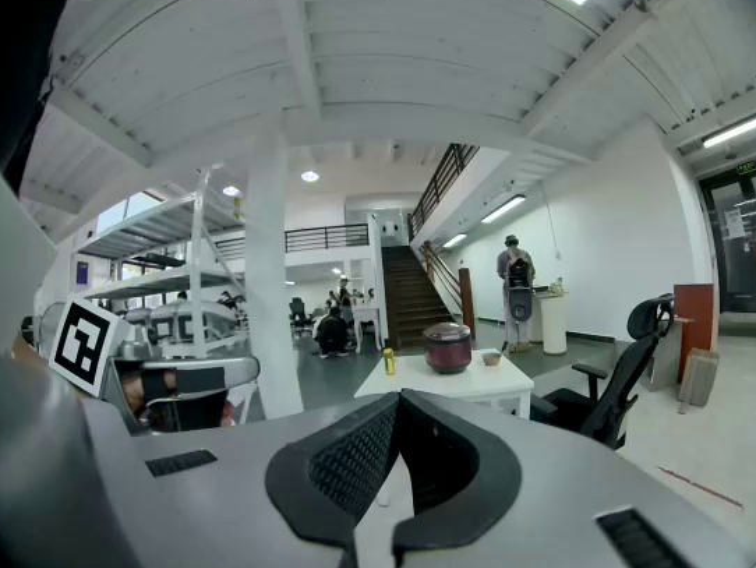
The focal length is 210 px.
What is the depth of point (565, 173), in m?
2.431
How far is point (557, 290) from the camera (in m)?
2.150
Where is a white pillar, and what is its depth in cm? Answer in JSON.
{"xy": [268, 289], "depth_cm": 132.0}
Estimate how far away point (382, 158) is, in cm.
737.4
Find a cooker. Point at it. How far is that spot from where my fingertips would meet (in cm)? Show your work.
Where the fingertips would meet: pixel (388, 389), depth ≈ 10.7 cm
Cooker: pixel (447, 346), depth ≈ 98.5 cm
Ahead = object depth - fingertip depth = 98.5 - 10.7 = 87.8 cm
Right of the fingertips ≈ 22.5 cm
Down from the fingertips ≈ 21.9 cm
Total distance = √(ahead² + right² + down²) = √(87.8² + 22.5² + 21.9²) = 93.2 cm
